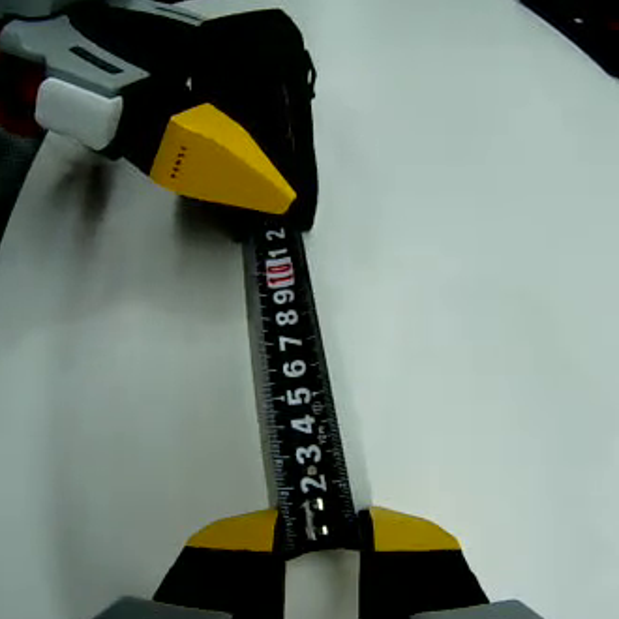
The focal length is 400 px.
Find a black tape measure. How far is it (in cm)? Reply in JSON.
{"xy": [304, 452], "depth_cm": 11.2}
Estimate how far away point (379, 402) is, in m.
0.14
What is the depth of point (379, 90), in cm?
22.5
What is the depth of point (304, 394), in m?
0.12
